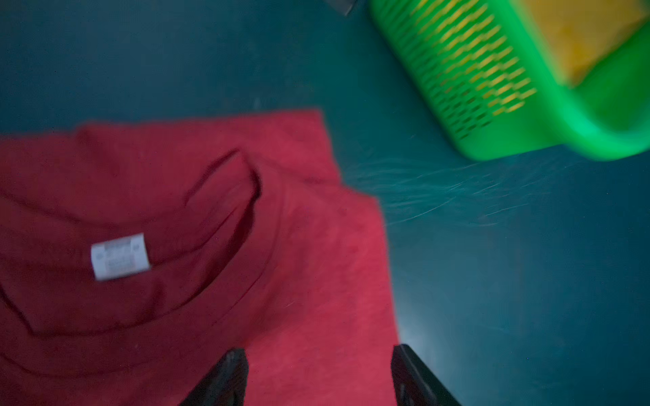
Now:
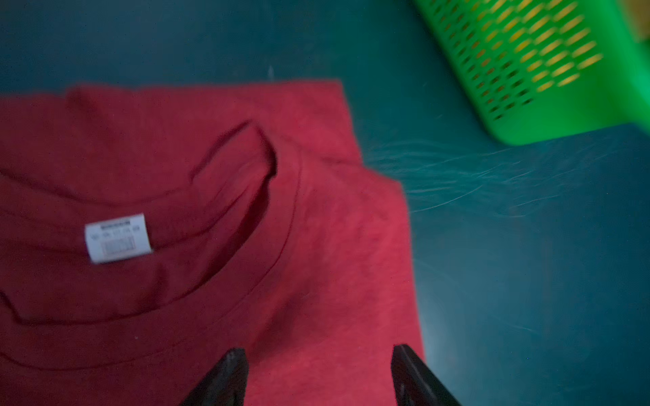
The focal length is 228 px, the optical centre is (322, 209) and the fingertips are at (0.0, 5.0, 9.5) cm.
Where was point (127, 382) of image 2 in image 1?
[127, 387]
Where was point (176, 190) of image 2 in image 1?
[172, 212]
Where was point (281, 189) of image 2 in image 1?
[266, 208]
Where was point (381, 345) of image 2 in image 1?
[361, 347]
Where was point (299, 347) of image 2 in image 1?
[285, 351]
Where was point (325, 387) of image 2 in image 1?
[309, 387]
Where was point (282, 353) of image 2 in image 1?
[269, 356]
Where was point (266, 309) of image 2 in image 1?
[253, 316]
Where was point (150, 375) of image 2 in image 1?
[148, 379]
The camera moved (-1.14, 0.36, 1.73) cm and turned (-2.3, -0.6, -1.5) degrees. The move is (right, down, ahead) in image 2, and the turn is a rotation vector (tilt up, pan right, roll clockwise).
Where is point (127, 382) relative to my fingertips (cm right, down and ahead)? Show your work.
In image 1: (127, 387)
Lens distortion: small
Corrected for the turn = (127, 387) rotated by (2.3, 0.6, 1.5) degrees = (132, 366)
Parallax in y = 366 - 382 = -16 px
Pixels from centre = 366 - 209 = 157 px
Depth = (focal length * move down - pixels from centre * move ahead) / parallax = (228 * 0.36 - 157 * 1.73) / (-16) = (82.08 - 271.61) / (-16) = -189.53 / (-16) = 11.8 cm
Right of the camera ≈ -10.1 cm
Down from the camera ≈ 8.4 cm
Offset = (right, down, depth) - fingertips = (-10.1, 8.4, 11.8) - (0.0, 5.0, 9.5) = (-10.1, 3.4, 2.3) cm
If I closed now, would that point be between the fingertips? no
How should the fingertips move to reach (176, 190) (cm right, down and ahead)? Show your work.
In image 1: (172, 212)
Lens distortion: small
Corrected for the turn = (172, 212) rotated by (2.3, 0.6, 1.5) degrees = (175, 199)
Parallax in y = 199 - 190 = 9 px, too small to triangulate
Depth by eye ≈ 13.1 cm
Right of the camera = (x - centre x) * depth / focal length = (176 - 322) * 13.1 / 228 = -8.4 cm
Down from the camera = (y - centre y) * depth / focal length = (190 - 209) * 13.1 / 228 = -1.1 cm
Offset = (right, down, depth) - fingertips = (-8.4, -1.1, 13.1) - (0.0, 5.0, 9.5) = (-8.4, -6.1, 3.6) cm
If I closed now, would that point be between the fingertips? no
